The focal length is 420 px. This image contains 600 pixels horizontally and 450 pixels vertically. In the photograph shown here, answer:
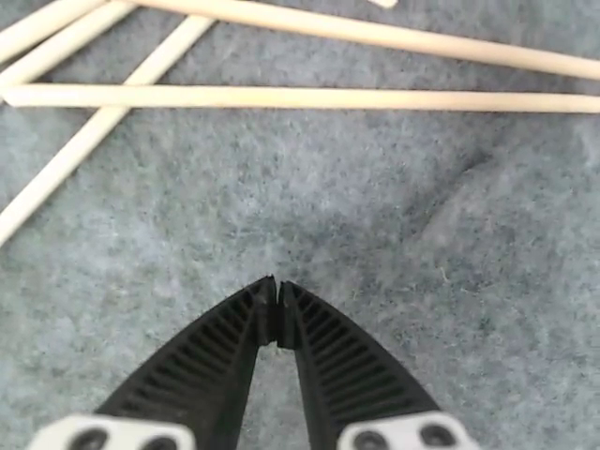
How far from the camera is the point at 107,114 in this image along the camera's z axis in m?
0.12

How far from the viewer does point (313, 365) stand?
0.10m

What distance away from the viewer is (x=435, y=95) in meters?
0.13

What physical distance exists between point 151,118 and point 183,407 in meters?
0.08

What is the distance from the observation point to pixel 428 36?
0.13 meters

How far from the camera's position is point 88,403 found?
0.434 ft

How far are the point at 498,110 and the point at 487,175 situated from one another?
0.82 inches

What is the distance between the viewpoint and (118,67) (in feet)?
0.40

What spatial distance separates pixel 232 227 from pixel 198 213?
0.01m

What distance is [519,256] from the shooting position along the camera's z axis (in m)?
0.14

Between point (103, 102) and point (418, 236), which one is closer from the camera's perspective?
point (103, 102)

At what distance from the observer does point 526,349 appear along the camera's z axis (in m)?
0.15

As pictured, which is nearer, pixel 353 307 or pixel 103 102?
pixel 103 102

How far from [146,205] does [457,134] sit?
10.0cm

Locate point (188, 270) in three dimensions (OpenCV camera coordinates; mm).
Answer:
(-33, 15, 131)

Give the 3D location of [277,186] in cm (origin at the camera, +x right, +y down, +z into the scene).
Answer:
(-0.6, -1.1, 13.2)

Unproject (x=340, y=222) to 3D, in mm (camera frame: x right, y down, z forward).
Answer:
(14, 1, 136)

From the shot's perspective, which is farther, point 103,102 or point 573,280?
point 573,280

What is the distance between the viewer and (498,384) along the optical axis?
0.493 feet

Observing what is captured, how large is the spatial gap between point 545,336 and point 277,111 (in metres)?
0.12

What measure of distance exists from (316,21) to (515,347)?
12.7 cm
